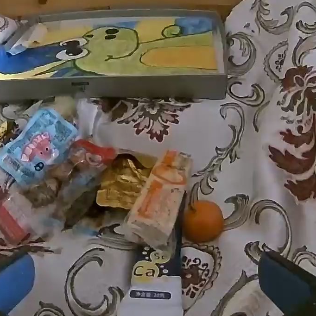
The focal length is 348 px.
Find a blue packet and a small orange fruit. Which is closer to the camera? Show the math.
Blue packet: pixel (35, 149), depth ≈ 37.5 cm
Small orange fruit: pixel (203, 220), depth ≈ 28.5 cm
Depths: 28.5 < 37.5
Answer: small orange fruit
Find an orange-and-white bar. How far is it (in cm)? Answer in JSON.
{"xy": [158, 199], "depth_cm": 28.7}
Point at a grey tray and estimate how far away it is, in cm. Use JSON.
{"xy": [105, 92], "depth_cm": 42.6}
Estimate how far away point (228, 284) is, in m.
0.225
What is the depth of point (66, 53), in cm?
54.9
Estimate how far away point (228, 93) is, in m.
0.424
